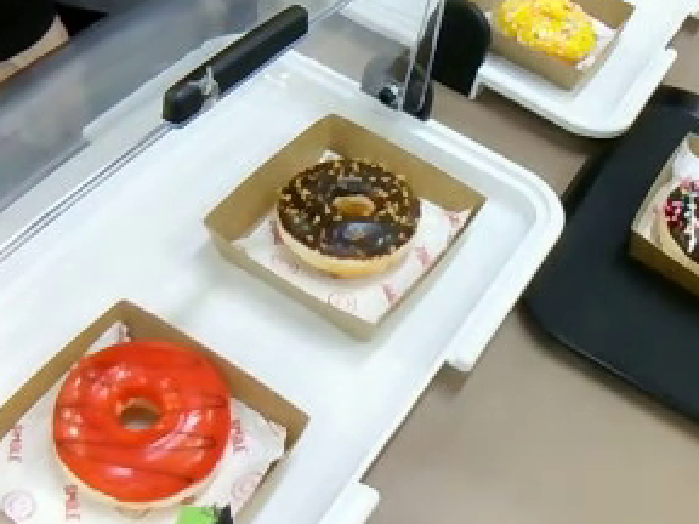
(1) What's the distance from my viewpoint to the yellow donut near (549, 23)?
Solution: 75.2 cm
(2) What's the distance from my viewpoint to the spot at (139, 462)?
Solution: 42.9 cm
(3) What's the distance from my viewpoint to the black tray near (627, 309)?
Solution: 59.0 cm
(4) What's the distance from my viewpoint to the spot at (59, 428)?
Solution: 43.8 cm
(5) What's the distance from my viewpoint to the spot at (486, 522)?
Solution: 47.2 cm
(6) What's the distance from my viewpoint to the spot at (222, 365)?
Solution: 48.2 cm
